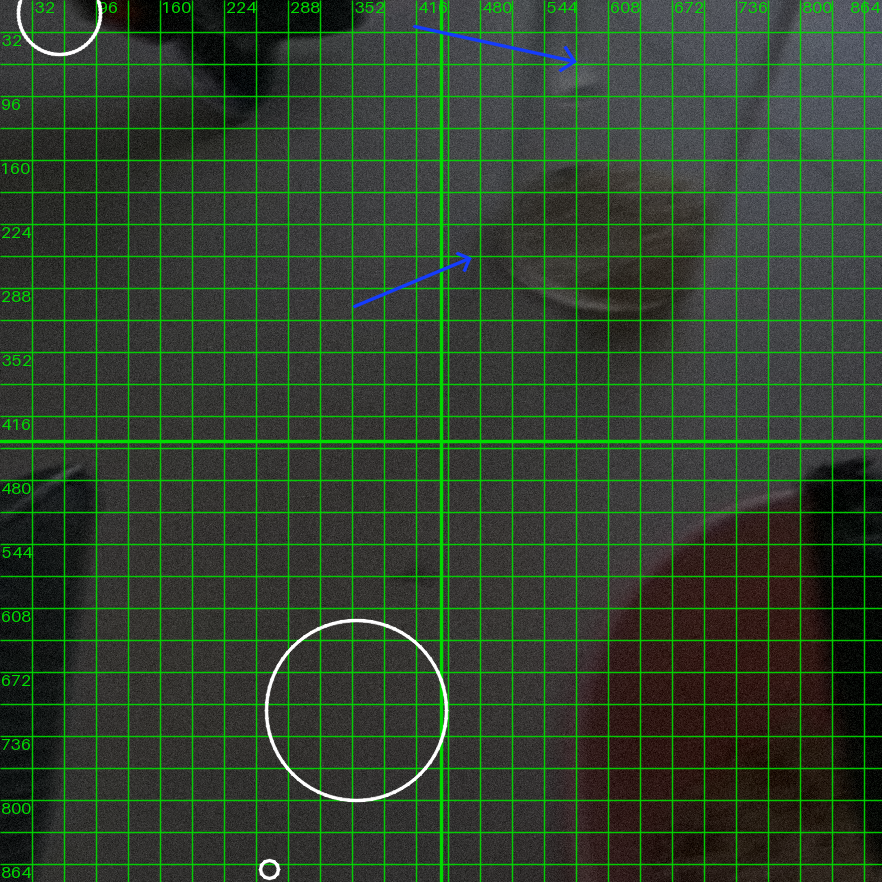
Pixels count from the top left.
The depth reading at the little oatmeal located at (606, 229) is 0.291 m.
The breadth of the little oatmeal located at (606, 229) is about 0.050 m.
